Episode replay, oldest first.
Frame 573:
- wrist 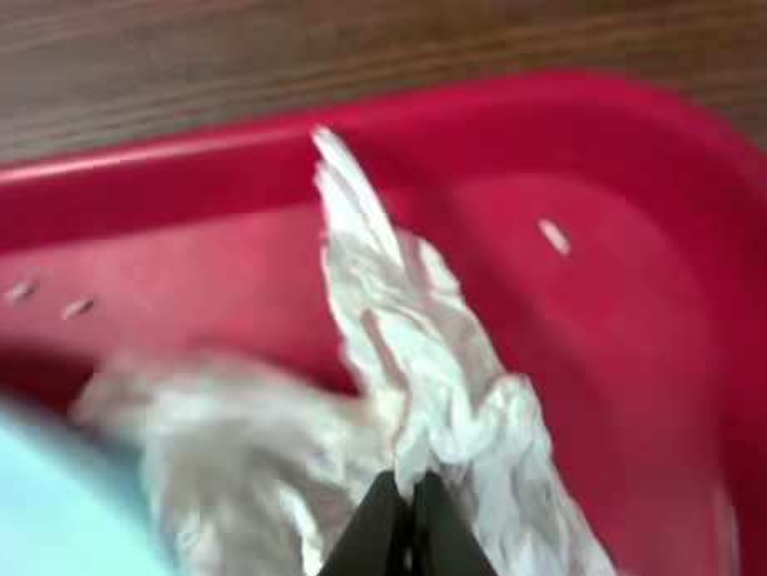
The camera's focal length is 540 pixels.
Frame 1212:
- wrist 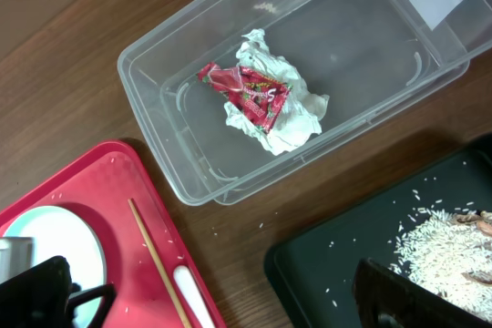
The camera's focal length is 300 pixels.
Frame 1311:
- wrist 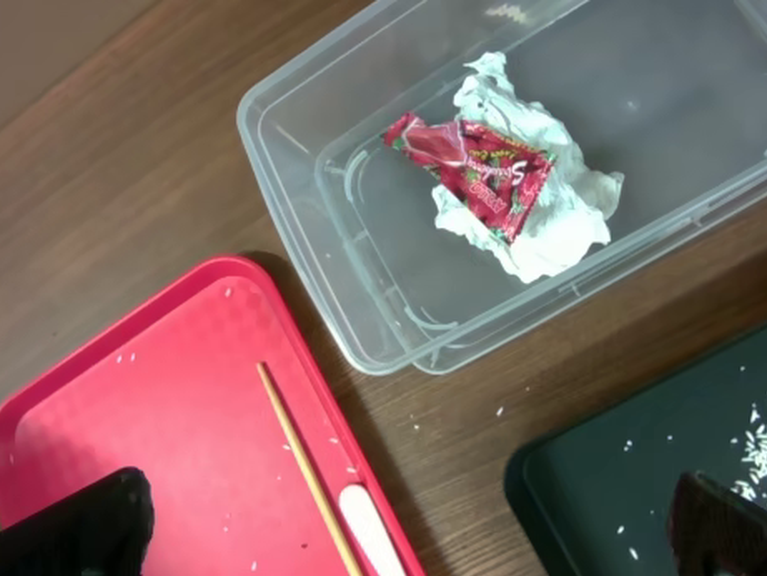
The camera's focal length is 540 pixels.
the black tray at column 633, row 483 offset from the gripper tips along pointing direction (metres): 0.18
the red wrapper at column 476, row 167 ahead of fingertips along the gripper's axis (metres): 0.27
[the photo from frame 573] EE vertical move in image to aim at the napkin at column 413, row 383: up
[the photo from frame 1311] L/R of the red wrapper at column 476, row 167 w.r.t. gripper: right
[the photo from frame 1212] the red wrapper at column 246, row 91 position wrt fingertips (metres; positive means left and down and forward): (-0.04, -0.01, 0.27)
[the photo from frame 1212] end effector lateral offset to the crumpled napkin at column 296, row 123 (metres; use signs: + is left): -0.09
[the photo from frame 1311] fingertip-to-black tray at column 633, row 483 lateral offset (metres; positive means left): -0.14
